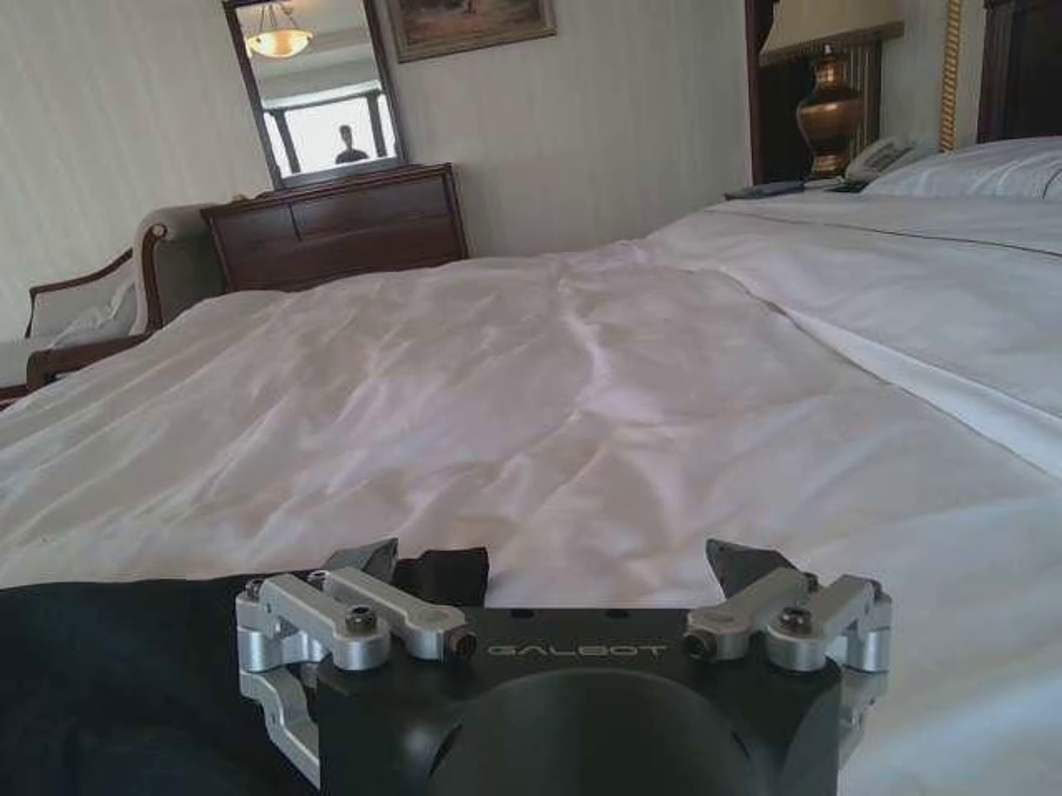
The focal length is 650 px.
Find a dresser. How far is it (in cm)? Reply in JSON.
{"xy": [301, 239], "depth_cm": 299.5}
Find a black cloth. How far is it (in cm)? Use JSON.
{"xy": [120, 689], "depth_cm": 31.5}
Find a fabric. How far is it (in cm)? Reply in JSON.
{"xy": [1019, 169], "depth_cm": 124.5}
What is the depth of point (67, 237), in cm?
337.4
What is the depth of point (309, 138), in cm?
326.5
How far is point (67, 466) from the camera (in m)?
0.663
